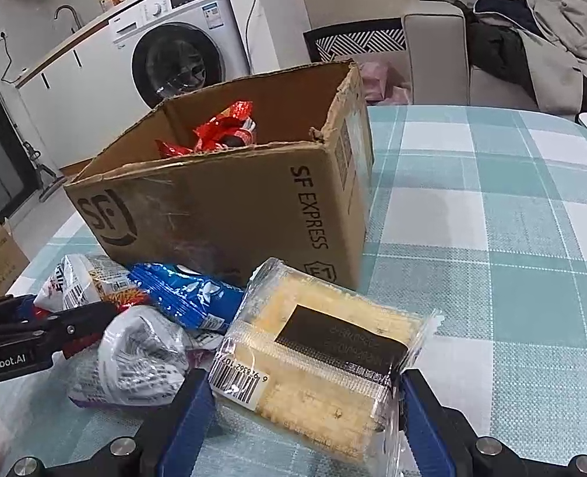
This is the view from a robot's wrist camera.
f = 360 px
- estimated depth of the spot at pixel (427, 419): 3.2 inches
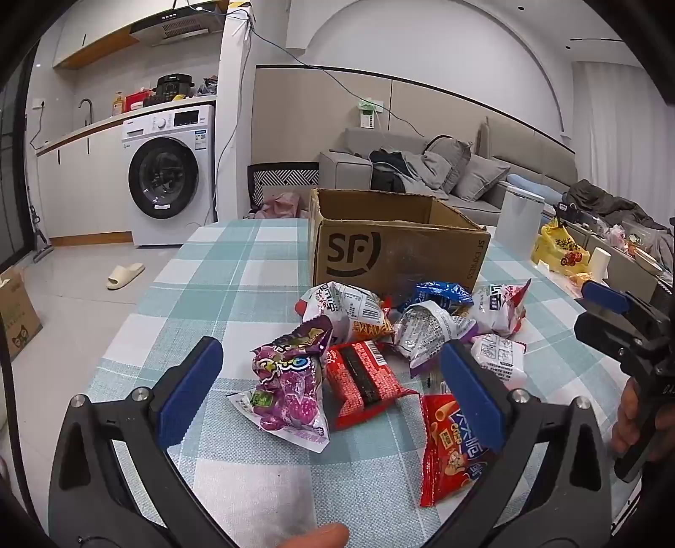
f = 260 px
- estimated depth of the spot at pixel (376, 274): 11.0 inches
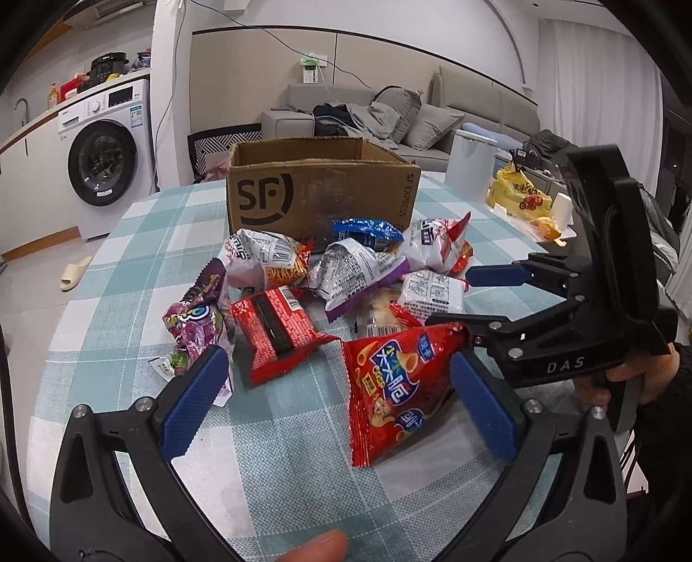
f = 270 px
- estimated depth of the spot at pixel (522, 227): 26.5 inches
